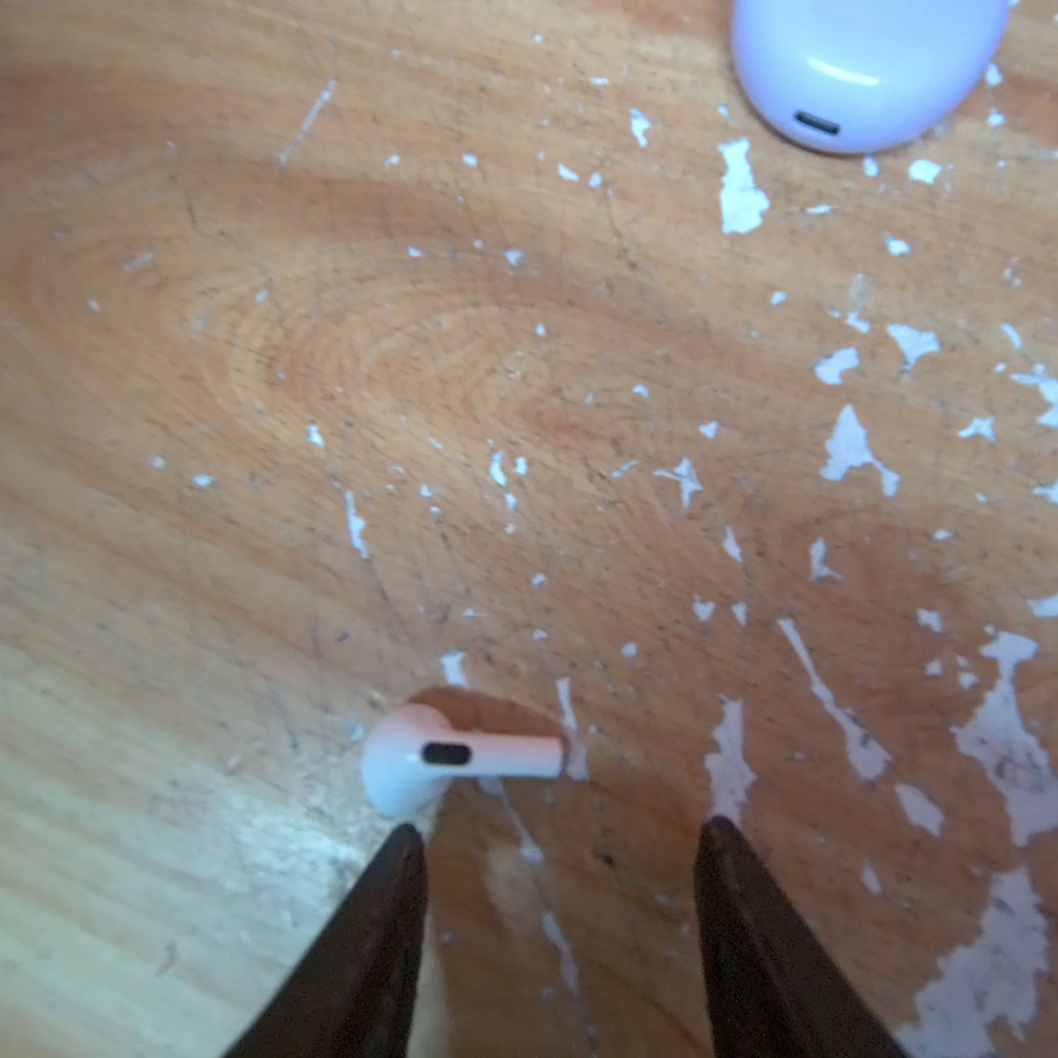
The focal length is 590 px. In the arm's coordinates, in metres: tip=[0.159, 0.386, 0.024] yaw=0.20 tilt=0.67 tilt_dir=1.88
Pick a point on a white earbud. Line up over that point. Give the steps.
White earbud: at (417, 751)
Where the gripper would land: (562, 833)
Gap right in the picture: about -0.024 m
Gap up in the picture: about 0.014 m
Picture right, in the arm's axes = (cos(yaw), sin(yaw)) = (cos(0.20), sin(0.20)) = (0.980, 0.199)
Picture up, in the arm's axes = (-sin(yaw), cos(yaw)) = (-0.199, 0.980)
Move = gap right * picture right + gap up * picture up = -0.024 * (0.980, 0.199) + 0.014 * (-0.199, 0.980) = (-0.026, 0.009) m
Target = tip + move = (0.159, 0.386) + (-0.026, 0.009) = (0.133, 0.395) m
Length of the move = sqrt((-0.026)^2 + 0.009^2) = 0.028 m
Lined up already (within 0.02 m)? 0.028 >= 0.02, so no
